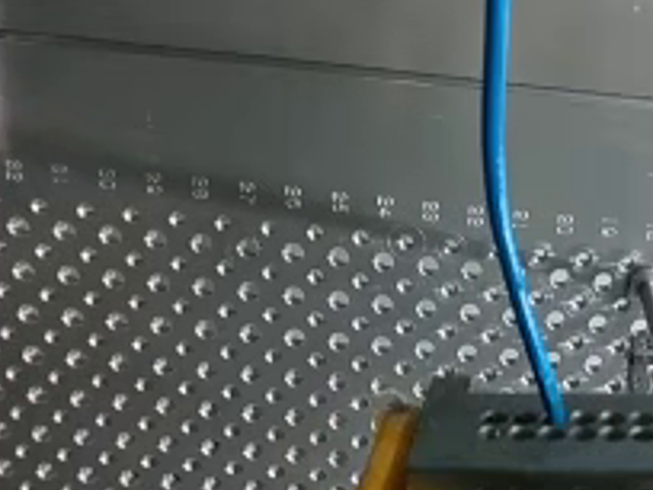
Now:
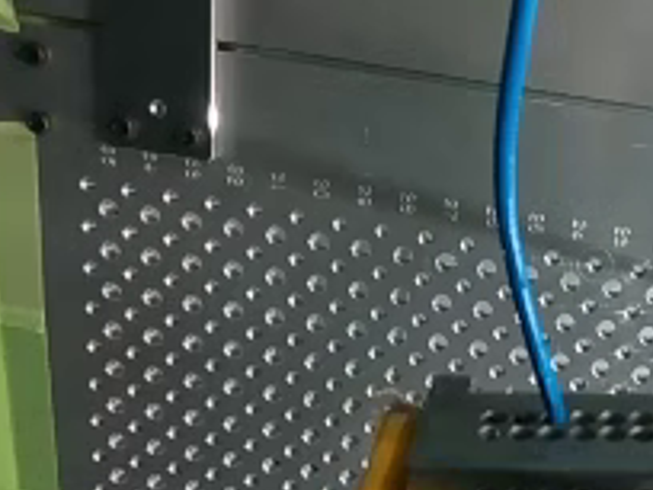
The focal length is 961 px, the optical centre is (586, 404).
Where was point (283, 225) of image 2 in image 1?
[71, 220]
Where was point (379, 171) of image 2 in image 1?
[168, 156]
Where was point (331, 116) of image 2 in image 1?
[108, 101]
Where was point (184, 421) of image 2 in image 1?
out of view
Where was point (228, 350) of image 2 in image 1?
[28, 357]
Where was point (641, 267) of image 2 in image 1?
[456, 242]
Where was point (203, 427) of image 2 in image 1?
[10, 440]
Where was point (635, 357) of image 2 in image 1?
[459, 335]
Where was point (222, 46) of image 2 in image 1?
out of view
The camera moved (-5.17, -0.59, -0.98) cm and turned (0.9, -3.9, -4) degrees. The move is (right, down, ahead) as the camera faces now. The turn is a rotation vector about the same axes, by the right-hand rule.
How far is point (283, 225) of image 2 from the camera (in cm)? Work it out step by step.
Same point in image 1: (71, 220)
Lens distortion: small
With the camera's turn undone = (71, 220) rotated by (-0.9, 3.9, 4) degrees = (167, 209)
Shift in x = 167 - 283 = -116 px
Pixels from centre = 167 - 586 = -419 px
Depth = (focal length * move right - pixels from centre * move ahead) / shift = (961 * (-5.17) - (-419) * (-0.98)) / (-116) = (-4968.37 - 410.62) / (-116) = -5378.99 / (-116) = 46.4 cm
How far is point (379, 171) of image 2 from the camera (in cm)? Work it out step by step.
Same point in image 1: (168, 156)
Lens distortion: small
With the camera's turn undone = (168, 156) rotated by (-0.9, 3.9, 4) degrees = (262, 153)
Shift in x = 262 - 379 = -117 px
Pixels from centre = 262 - 586 = -324 px
Depth = (focal length * move right - pixels from centre * move ahead) / shift = (961 * (-5.17) - (-324) * (-0.98)) / (-117) = (-4968.37 - 317.52) / (-117) = -5285.89 / (-117) = 45.2 cm
